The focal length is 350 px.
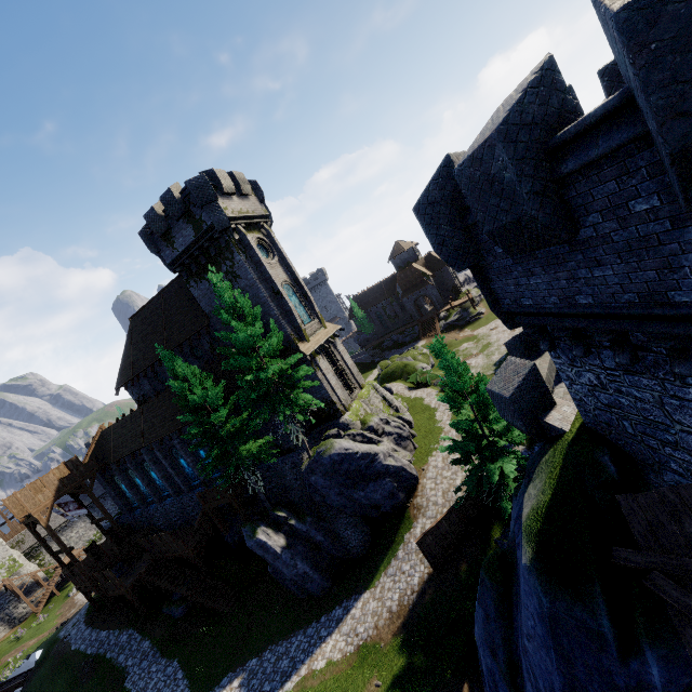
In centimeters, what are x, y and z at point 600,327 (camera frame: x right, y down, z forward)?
(414, -31, 563)

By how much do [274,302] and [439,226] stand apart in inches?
779

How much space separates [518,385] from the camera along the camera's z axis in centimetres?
1008

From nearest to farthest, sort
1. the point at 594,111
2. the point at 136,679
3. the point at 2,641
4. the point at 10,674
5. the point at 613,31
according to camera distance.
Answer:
the point at 613,31
the point at 594,111
the point at 136,679
the point at 10,674
the point at 2,641

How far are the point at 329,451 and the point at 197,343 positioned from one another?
51.0 feet

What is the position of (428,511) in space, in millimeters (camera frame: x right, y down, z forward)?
(5263, 10561, 22016)

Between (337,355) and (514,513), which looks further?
(337,355)

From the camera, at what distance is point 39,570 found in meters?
50.9

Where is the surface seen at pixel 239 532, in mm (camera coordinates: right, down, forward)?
(-8787, 15389, 28547)

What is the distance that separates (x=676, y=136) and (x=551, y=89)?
2.48 metres

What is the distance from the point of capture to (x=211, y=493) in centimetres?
2606

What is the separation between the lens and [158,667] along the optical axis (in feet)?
80.1

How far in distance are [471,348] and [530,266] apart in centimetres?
4258

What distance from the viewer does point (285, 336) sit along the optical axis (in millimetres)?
26156

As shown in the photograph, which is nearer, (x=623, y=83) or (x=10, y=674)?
(x=623, y=83)

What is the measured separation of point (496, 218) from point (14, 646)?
220 ft

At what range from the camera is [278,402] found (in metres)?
20.6

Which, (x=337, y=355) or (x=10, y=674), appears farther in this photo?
(x=10, y=674)

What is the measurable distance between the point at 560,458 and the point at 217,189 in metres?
26.0

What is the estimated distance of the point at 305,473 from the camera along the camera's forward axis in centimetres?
2241

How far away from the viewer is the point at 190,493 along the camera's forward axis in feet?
105

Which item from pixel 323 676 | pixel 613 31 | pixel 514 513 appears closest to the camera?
pixel 613 31

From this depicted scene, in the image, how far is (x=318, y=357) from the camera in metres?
27.1
